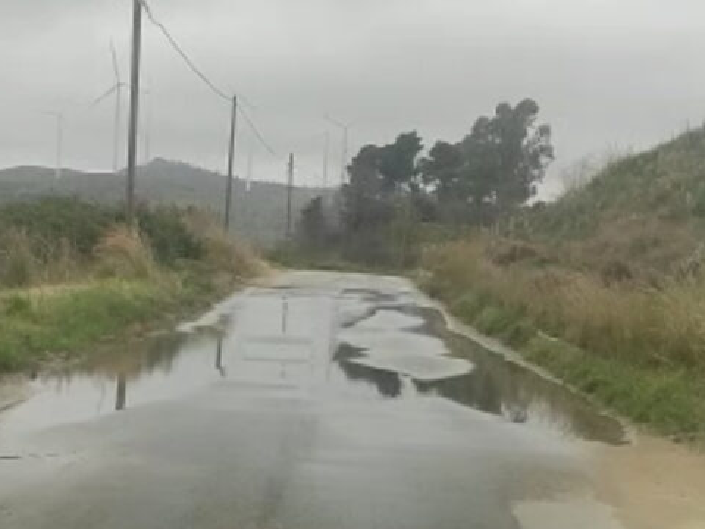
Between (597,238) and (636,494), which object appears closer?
(636,494)

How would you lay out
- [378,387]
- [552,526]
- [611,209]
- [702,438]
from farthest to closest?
[611,209] > [378,387] > [702,438] > [552,526]

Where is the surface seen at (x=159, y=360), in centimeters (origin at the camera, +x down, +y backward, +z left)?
(145, -1778, 291)

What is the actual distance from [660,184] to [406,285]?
1107 centimetres

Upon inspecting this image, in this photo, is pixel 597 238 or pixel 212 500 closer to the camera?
pixel 212 500

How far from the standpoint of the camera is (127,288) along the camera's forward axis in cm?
2522

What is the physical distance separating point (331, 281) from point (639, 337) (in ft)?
106

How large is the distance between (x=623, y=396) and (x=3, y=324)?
28.9ft

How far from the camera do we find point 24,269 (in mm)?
24914

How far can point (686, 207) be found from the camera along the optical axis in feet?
125

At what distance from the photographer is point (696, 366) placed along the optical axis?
47.7 feet

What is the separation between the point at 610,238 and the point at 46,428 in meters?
25.7

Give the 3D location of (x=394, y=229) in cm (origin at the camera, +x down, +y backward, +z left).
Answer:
(-232, -7923, -282)

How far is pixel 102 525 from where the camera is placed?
25.3 ft

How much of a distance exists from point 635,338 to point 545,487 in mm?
7187

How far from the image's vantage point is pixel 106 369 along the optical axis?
53.5 ft

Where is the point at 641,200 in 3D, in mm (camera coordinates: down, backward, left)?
(-2374, -43676, -10724)

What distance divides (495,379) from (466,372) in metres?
0.73

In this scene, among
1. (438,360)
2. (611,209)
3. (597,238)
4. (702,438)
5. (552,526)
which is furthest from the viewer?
(611,209)

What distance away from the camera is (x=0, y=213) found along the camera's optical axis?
1206 inches

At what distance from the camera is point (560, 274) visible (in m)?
25.6

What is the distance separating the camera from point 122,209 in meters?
36.0

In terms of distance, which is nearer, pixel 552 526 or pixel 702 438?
pixel 552 526
